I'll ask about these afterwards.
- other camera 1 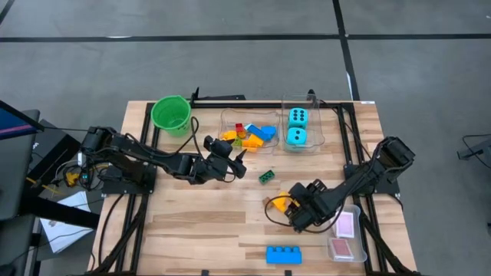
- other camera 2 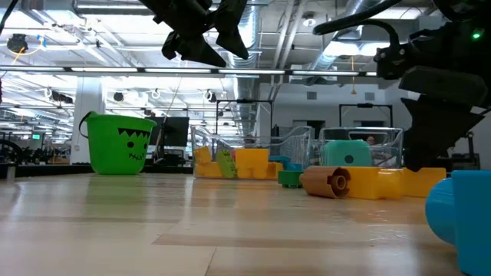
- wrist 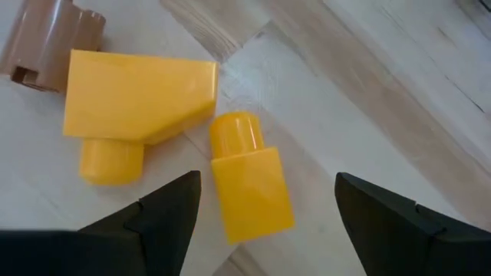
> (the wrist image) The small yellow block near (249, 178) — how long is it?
5.9 cm
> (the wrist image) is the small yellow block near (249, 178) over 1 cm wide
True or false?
True
